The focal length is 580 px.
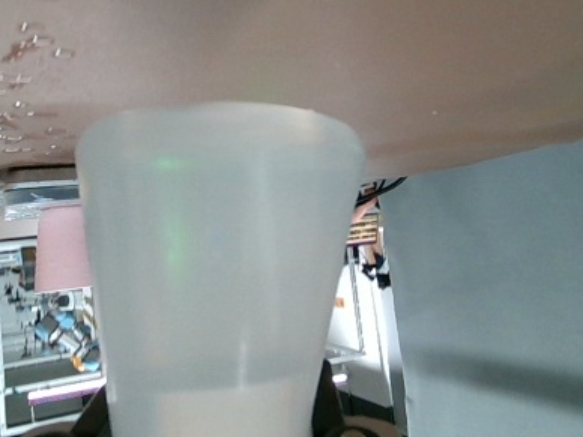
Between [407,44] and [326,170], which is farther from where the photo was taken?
[407,44]

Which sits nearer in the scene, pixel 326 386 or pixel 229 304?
pixel 229 304

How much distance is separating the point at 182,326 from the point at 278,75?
0.261 m

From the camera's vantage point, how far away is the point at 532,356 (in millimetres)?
1717

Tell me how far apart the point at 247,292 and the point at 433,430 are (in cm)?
225.3

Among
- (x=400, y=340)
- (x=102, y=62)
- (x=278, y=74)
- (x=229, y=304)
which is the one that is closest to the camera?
(x=229, y=304)

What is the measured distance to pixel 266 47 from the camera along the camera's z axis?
11.58 inches

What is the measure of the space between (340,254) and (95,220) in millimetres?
54

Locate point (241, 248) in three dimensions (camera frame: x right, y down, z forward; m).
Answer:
(-0.010, 0.006, 0.115)

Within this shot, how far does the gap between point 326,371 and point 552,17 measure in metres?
0.247

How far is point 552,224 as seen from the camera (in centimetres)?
160.5

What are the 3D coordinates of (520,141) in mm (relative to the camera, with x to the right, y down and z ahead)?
(316, -107, 813)

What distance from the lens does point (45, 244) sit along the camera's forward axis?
1.893 ft

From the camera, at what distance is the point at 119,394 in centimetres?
12.4

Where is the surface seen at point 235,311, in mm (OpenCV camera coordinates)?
(-11, 18, 117)

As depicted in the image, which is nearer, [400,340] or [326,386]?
[326,386]

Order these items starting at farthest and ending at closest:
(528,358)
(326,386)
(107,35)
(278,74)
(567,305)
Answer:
(528,358) → (567,305) → (278,74) → (107,35) → (326,386)

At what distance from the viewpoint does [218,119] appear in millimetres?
113

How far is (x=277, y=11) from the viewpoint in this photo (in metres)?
0.248

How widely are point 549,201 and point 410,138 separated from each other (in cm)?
106.8

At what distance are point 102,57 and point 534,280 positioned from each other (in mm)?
1626

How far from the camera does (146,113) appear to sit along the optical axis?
0.374 ft

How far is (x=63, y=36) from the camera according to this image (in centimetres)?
24.4
